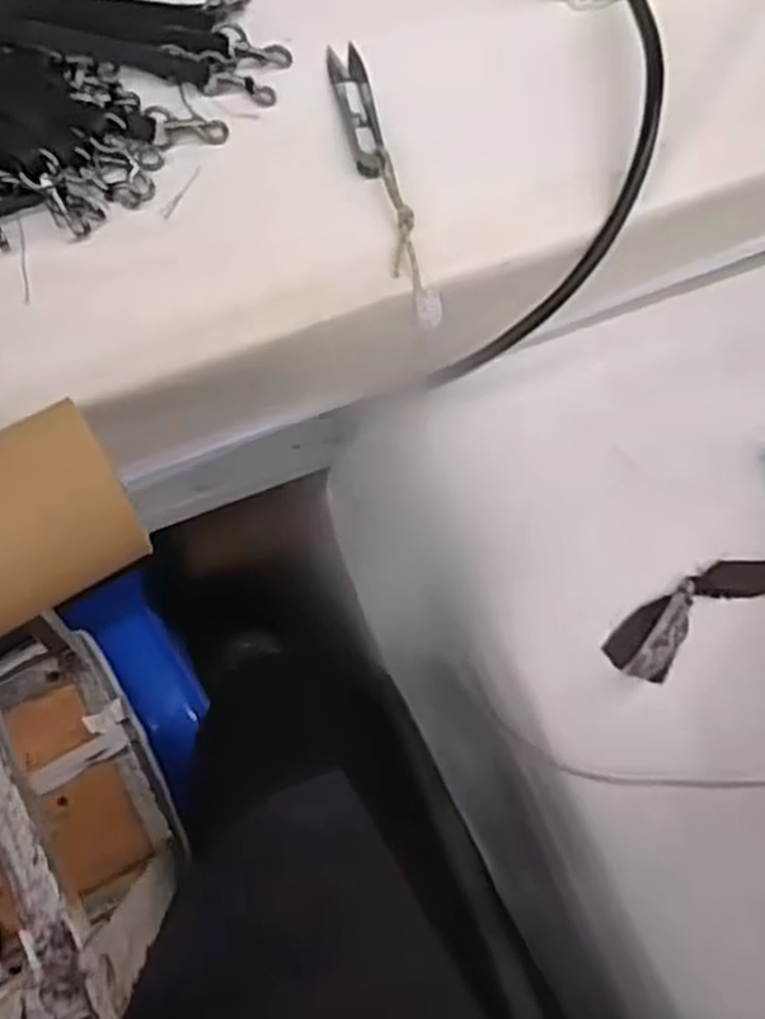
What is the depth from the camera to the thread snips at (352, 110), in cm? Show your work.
Opposite edges: (332, 48), (372, 179)
Actual size across the line of sight ~ 8.0 cm
Size in pixels = sqrt((372 - 332)**2 + (179 - 48)**2) = 137 px
Focal length ~ 840 px
Depth = focal length * actual size / size in pixels = 840 * 8.0 / 137 = 49.1 cm
